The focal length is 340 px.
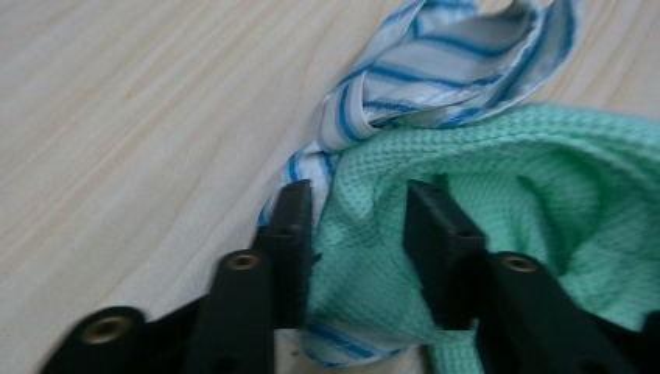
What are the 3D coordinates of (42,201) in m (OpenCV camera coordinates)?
(-0.111, 0.006, 0.130)

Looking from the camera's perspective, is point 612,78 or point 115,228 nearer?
point 115,228

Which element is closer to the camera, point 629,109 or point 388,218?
point 388,218

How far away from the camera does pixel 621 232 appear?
0.092 m

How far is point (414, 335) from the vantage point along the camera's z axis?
8.8 centimetres

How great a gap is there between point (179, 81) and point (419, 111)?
111 millimetres

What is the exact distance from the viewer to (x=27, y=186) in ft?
0.433

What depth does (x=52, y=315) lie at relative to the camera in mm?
115

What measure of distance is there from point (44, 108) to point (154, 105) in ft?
0.158

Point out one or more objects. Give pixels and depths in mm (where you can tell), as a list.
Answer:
- green cloth (528,179): 99 mm
- striped cloth (452,70)

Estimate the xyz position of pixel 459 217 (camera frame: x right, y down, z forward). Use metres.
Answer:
(0.029, 0.007, 0.076)

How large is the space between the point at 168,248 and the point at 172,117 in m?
0.056

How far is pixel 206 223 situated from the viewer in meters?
0.126

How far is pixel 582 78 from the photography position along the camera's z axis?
0.487 ft

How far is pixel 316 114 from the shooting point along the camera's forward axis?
14.3 cm

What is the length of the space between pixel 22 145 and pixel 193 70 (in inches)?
2.98

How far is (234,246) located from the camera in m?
0.123

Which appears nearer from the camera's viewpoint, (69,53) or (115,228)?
(115,228)
